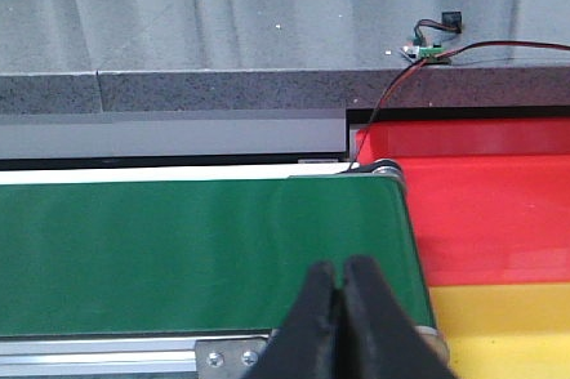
Moving the green conveyor belt at 165,257 away from the photo's centre by pulling: which side is the puller on, left or right?
a: right
b: left
b
If something struck the green conveyor belt at 165,257 on its left as seen in the photo, would the green conveyor belt at 165,257 move toward the edge or the middle of the frame?
a: the edge
b: the middle
b
